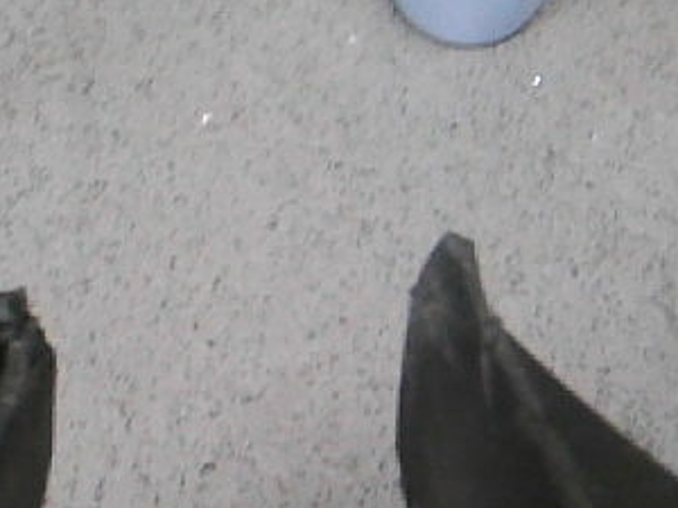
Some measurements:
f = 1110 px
[INFO] estimated depth of pixel x=647, y=436: 34.2 cm
[INFO] more distant of pixel x=636, y=30 / pixel x=28, y=177: pixel x=636, y=30
[INFO] less depth (pixel x=170, y=125 vs pixel x=249, y=445): pixel x=249, y=445
[INFO] pixel x=475, y=102 rearward offset from pixel x=111, y=403: 6.9 cm
